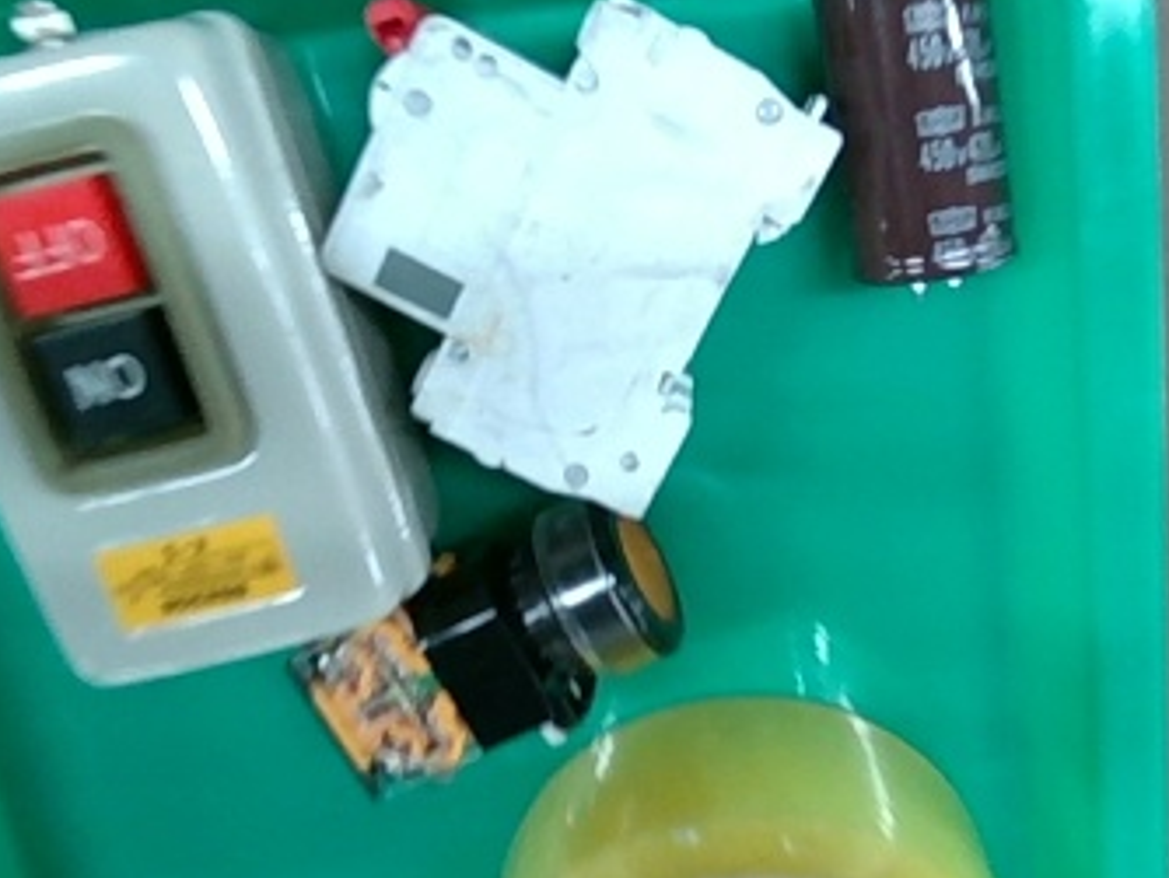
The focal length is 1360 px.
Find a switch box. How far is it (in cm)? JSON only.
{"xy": [89, 215], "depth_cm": 19.8}
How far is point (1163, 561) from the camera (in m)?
0.25
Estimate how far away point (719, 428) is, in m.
0.27
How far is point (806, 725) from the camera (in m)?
0.28
